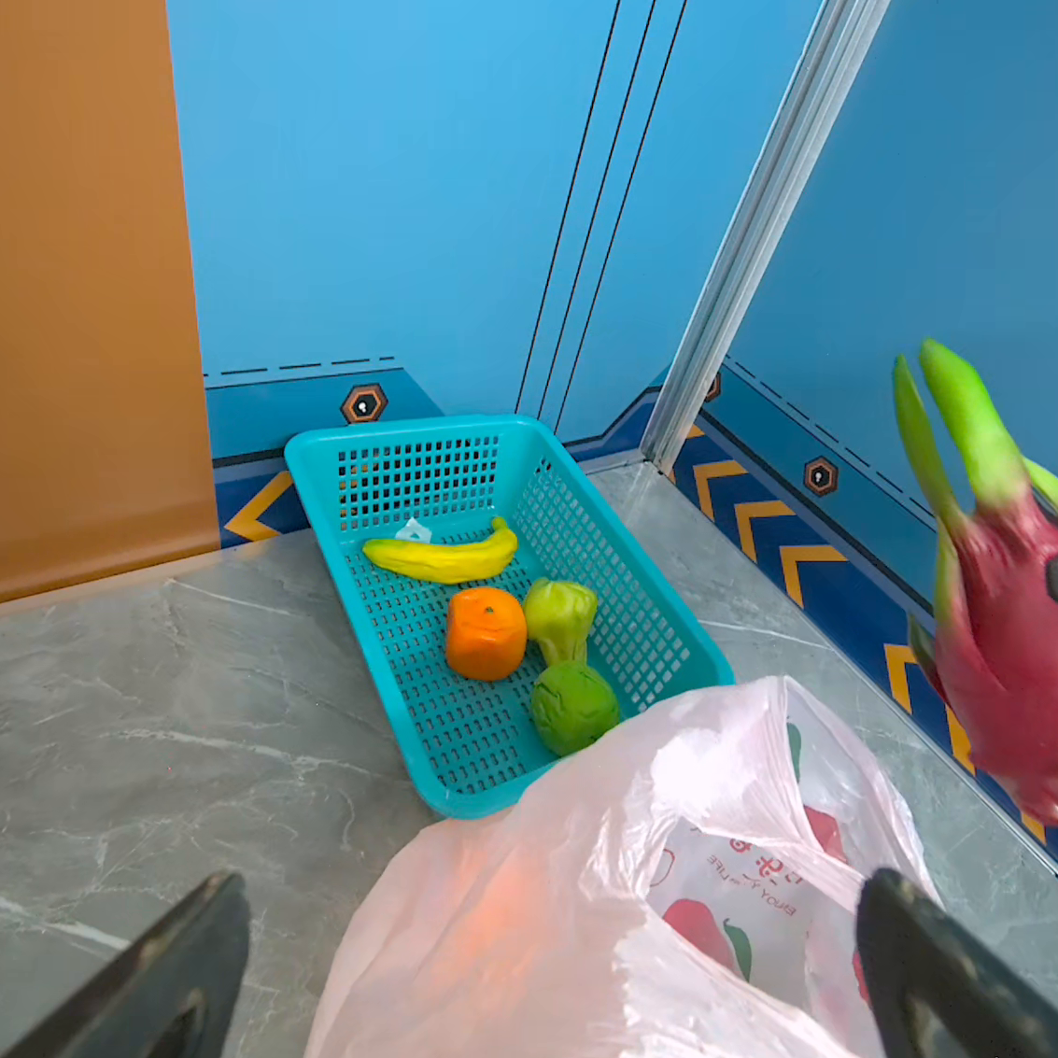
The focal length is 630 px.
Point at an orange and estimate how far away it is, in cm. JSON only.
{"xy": [486, 620], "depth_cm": 53.1}
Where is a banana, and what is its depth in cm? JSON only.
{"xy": [424, 562], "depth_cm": 58.7}
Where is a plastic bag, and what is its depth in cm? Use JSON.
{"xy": [517, 994], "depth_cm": 21.0}
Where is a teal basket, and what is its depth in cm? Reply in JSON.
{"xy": [456, 472], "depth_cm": 64.4}
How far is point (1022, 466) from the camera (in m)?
0.237
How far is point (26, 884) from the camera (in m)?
0.367
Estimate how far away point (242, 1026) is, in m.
0.352
